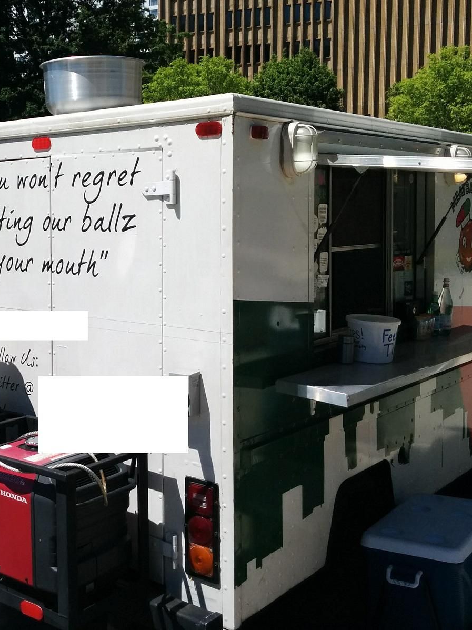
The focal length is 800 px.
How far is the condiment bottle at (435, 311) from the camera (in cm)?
509.0
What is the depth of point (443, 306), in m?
5.188
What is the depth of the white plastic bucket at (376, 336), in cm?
415.6
